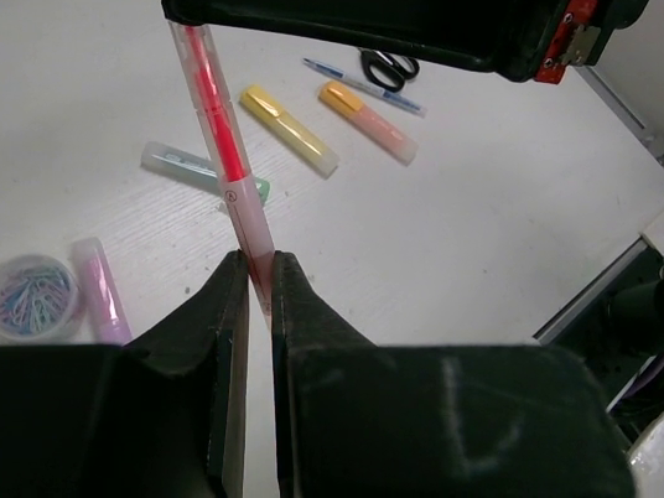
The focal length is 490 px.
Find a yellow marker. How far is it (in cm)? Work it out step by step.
Position in the image: (257, 100)
Edge pixels: (246, 91), (334, 169)
Span in the image = √((334 - 246)² + (169 - 91)²) = 118 px
Real span ≈ 11.5 cm
Depth = focal length × real span / span in the image = 490 × 11.5 / 118 = 47.8 cm
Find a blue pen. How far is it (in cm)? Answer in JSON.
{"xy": [397, 100], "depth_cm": 52.7}
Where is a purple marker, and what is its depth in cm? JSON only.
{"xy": [97, 281], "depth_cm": 37.8}
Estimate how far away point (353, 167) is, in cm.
48.5
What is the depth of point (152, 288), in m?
0.40
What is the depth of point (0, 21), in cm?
45.8
